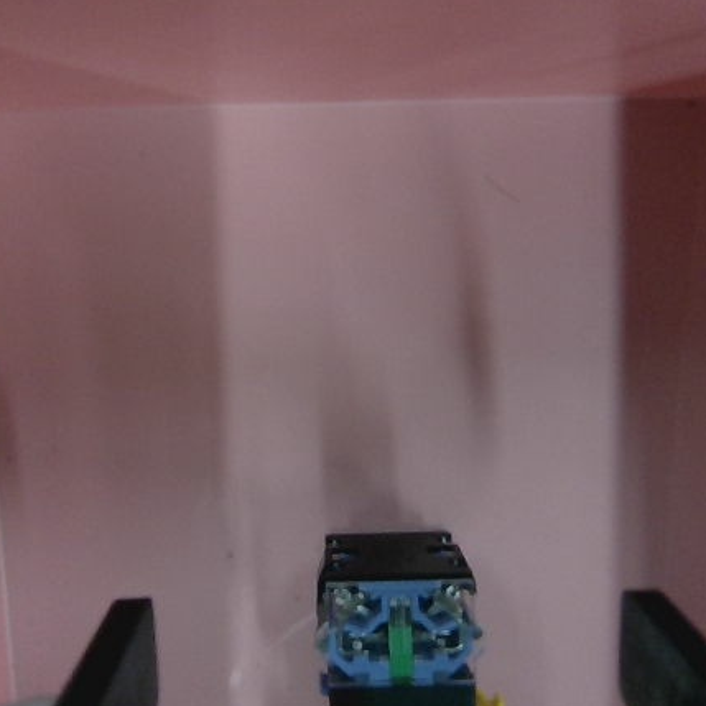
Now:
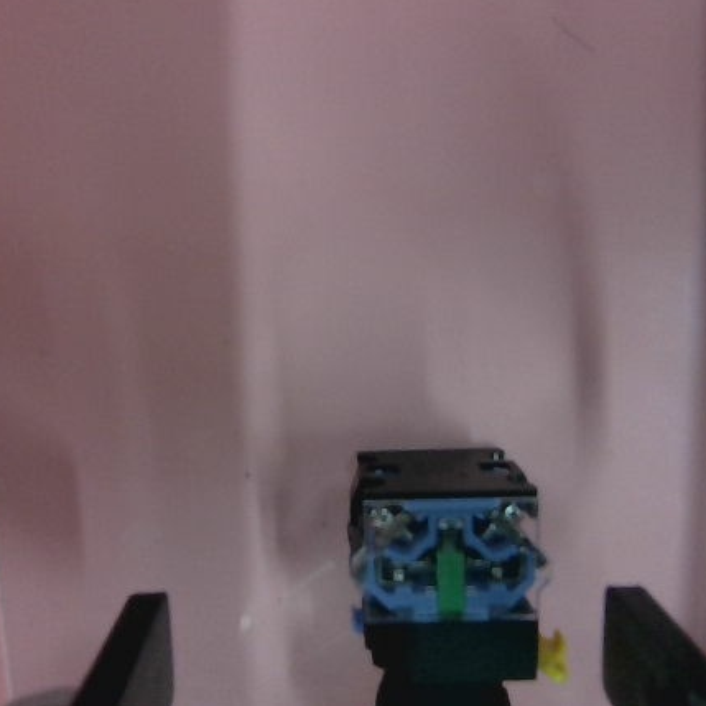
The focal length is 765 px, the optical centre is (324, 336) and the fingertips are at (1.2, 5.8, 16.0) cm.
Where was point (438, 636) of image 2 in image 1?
[391, 698]
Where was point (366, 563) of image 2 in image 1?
[328, 636]
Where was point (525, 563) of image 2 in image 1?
[464, 635]
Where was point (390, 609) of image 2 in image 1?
[350, 675]
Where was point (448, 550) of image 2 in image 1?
[398, 624]
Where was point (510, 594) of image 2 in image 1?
[452, 662]
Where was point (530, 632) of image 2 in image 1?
[469, 695]
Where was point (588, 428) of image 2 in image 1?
[520, 516]
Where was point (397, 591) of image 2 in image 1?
[355, 660]
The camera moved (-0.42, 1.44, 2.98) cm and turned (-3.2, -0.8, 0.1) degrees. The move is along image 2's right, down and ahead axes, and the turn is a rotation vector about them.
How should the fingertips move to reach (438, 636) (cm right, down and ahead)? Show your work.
Match in image 1: (391, 698)
Lens distortion: small
Without the rotation = (391, 698) rotated by (3.2, 0.8, -0.1) degrees = (401, 647)
Disparity in x = 401 − 438 = -37 px
Pixels from centre = 401 − 324 = 77 px
Depth = (focal length × move right − pixels from centre × move ahead) ÷ disparity = (765 × (-0.42) − 77 × 2.98) ÷ (-37) = (-321.3 − 229.46) ÷ (-37) = -550.76 ÷ (-37) = 14.9 cm
Right of the camera = (x − centre x) × depth ÷ focal length = (438 − 324) × 14.9 ÷ 765 = 2.2 cm
Down from the camera = (y − centre y) × depth ÷ focal length = (636 − 336) × 14.9 ÷ 765 = 5.8 cm
Offset = (right, down, depth) − fingertips = (2.2, 5.8, 14.9) − (1.2, 5.8, 16.0) = (1.0, 0.0, -1.1) cm
Between the fingers? yes
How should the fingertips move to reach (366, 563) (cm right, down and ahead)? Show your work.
Match in image 1: (328, 636)
Lens distortion: small
Without the rotation = (328, 636) rotated by (3.2, 0.8, -0.1) degrees = (339, 588)
Disparity in x = 339 − 366 = -27 px
Pixels from centre = 339 − 324 = 15 px
Depth = (focal length × move right − pixels from centre × move ahead) ÷ disparity = (765 × (-0.42) − 15 × 2.98) ÷ (-27) = (-321.3 − 44.7) ÷ (-27) = -366 ÷ (-27) = 13.6 cm
Right of the camera = (x − centre x) × depth ÷ focal length = (366 − 324) × 13.6 ÷ 765 = 0.7 cm
Down from the camera = (y − centre y) × depth ÷ focal length = (563 − 336) × 13.6 ÷ 765 = 4.0 cm
Offset = (right, down, depth) − fingertips = (0.7, 4.0, 13.6) − (1.2, 5.8, 16.0) = (-0.5, -1.8, -2.4) cm
Between the fingers? no
